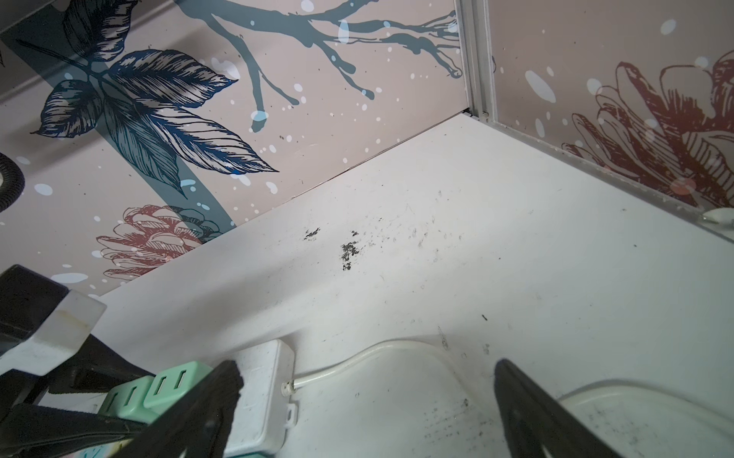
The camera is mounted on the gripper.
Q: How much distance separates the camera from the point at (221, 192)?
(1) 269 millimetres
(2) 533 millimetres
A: (2) 533 millimetres
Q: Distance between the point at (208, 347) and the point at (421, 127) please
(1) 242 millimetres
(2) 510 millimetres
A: (2) 510 millimetres
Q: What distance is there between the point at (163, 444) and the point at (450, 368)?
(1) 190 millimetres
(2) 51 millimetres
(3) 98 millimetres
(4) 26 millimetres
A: (1) 190 millimetres
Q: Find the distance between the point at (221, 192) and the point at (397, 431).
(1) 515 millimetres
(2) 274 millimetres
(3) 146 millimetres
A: (1) 515 millimetres
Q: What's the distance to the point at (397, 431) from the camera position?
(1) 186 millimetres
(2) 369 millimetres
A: (1) 186 millimetres
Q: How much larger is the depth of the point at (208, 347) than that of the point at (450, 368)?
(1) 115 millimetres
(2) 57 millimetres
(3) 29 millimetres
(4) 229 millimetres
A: (1) 115 millimetres
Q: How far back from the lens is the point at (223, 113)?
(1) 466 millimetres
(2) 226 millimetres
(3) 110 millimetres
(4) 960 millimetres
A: (1) 466 millimetres
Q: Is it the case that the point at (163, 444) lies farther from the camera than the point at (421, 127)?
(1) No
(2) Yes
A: (1) No
